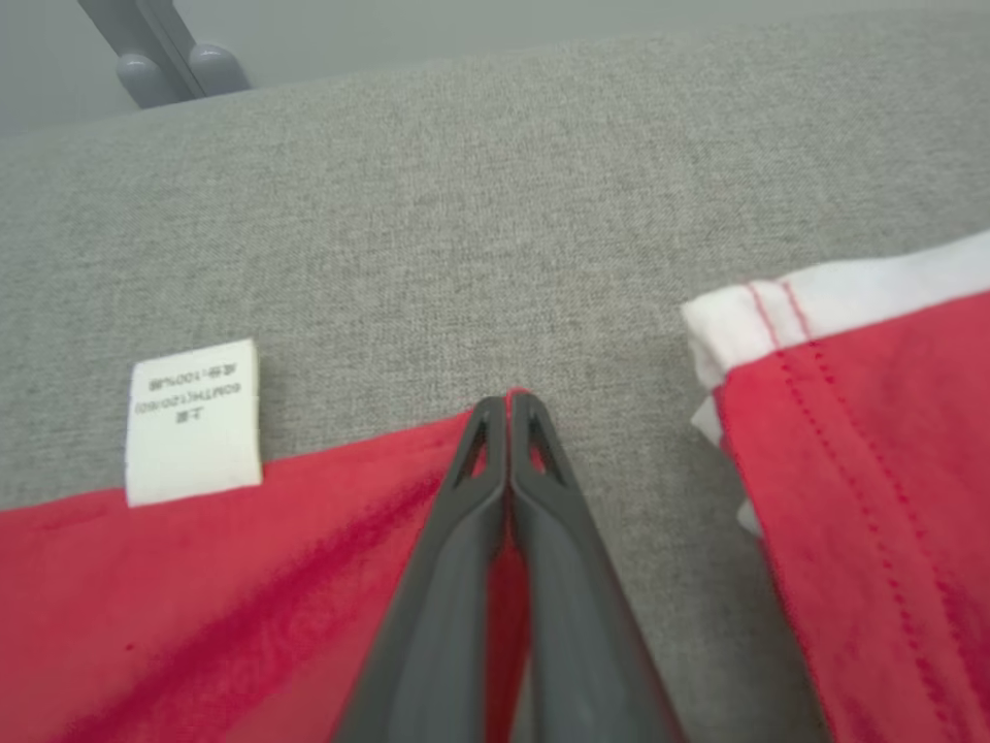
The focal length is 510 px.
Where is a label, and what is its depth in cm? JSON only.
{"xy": [194, 423], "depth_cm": 10.8}
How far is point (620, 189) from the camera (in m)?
0.143
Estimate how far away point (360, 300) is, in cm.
12.9
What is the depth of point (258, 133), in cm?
17.0
